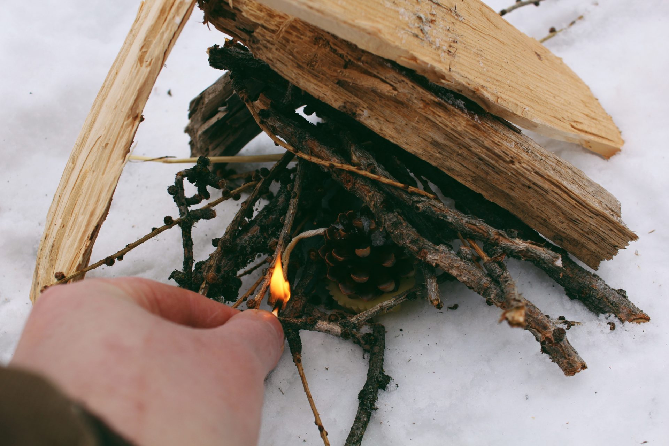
| Distance (the thin dry stalk seen at (147, 237), the pine cone seen at (363, 256)) | 3.9 in |
| the thin dry stalk seen at (147, 237) distance from viewpoint | 8.8 in |
| the pine cone seen at (363, 256) grasp width | 1.7 in |
| the twig seen at (516, 228)_width | 0.5 in |
| the thin dry stalk seen at (147, 237) - width | 0.1 in |
| the thin dry stalk seen at (147, 237) longest dimension | 4.1 in |
